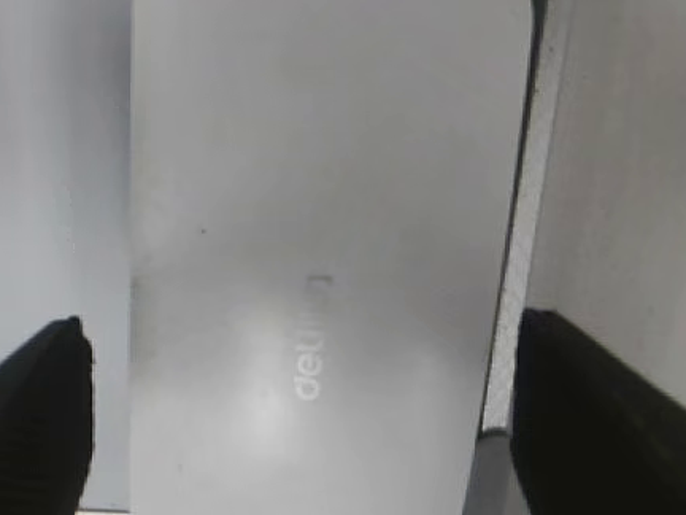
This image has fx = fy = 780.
- how far is the eraser @ (327, 172) off the gripper centerline, left or right? In cm, please.
- right by 0.5cm
- How far vertically does the eraser @ (327, 172) sit from the gripper's forward line, in the gripper's own frame? In cm, please.
- up by 2.7cm
- find the forward offset of the eraser @ (327, 172) from the fingertips along the tool axis
In cm, please.
- around 1.5cm
